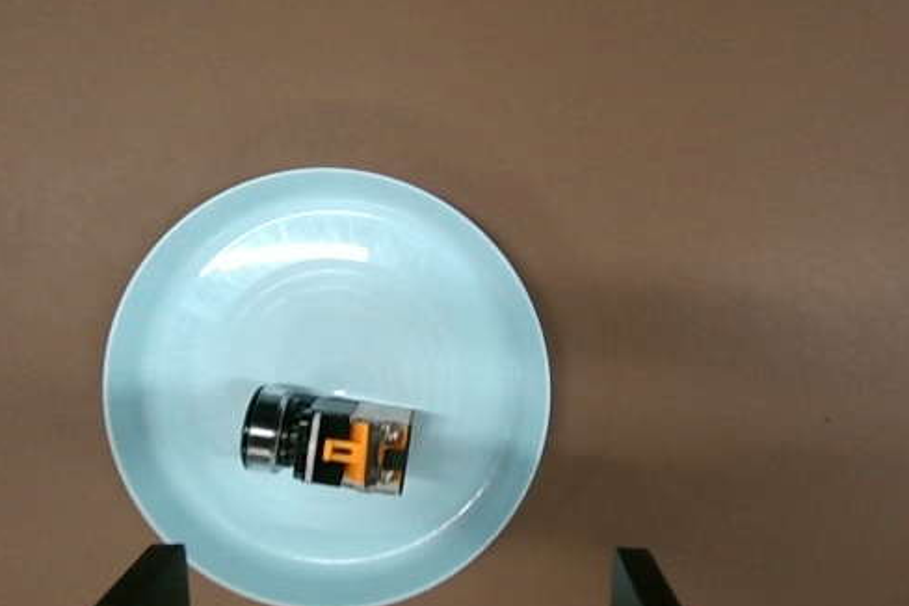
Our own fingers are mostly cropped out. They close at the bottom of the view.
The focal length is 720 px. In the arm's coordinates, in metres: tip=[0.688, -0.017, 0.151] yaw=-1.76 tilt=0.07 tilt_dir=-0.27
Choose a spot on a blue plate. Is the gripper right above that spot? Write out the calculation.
Blue plate: pixel (346, 283)
Going straight down, the gripper lands at: (420, 450)
Gap right in the image ≈ -0.030 m
Gap up in the image ≈ 0.073 m
Image right, in the arm's axes = (cos(yaw), sin(yaw)) = (cos(-1.76), sin(-1.76)) = (-0.188, -0.982)
Image up, in the arm's axes = (-sin(yaw), cos(yaw)) = (0.982, -0.188)
Move = gap right · image right + gap up · image up = -0.030 · (-0.188, -0.982) + 0.073 · (0.982, -0.188) = (0.077, 0.016) m
New position = tip + move = (0.688, -0.017) + (0.077, 0.016) = (0.765, -0.001) m
Length of the move = √(0.077² + 0.016²) = 0.079 m
Lined up (within 0.02 m)? 0.079 ≥ 0.02, so no
